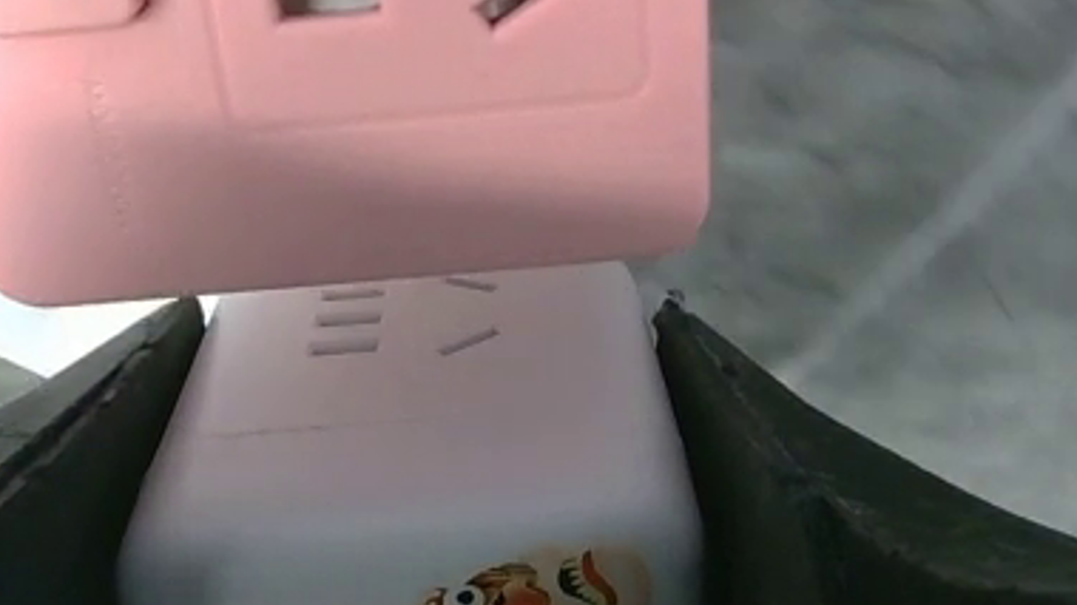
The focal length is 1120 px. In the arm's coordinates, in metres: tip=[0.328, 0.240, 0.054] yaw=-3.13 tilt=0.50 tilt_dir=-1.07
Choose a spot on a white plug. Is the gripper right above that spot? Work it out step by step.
White plug: pixel (410, 566)
Going straight down, the gripper lands at: (427, 331)
Error right in the picture ≈ 0.015 m
Error up in the picture ≈ 0.012 m, after correcting for the viewing angle (in raw pixels, the point is below the landing spot)
Picture right, in the arm's axes = (cos(yaw), sin(yaw)) = (cos(-3.13), sin(-3.13)) = (-1.000, -0.012)
Picture up, in the arm's axes = (-sin(yaw), cos(yaw)) = (0.012, -1.000)
Move = error right * picture right + error up * picture up = 0.015 * (-1.000, -0.012) + 0.012 * (0.012, -1.000) = (-0.015, -0.012) m
New position = tip + move = (0.328, 0.240) + (-0.015, -0.012) = (0.313, 0.228) m
Distance to move = sqrt((-0.015)^2 + (-0.012)^2) = 0.019 m
Lined up (within 0.02 m)? 0.019 < 0.02, so yes
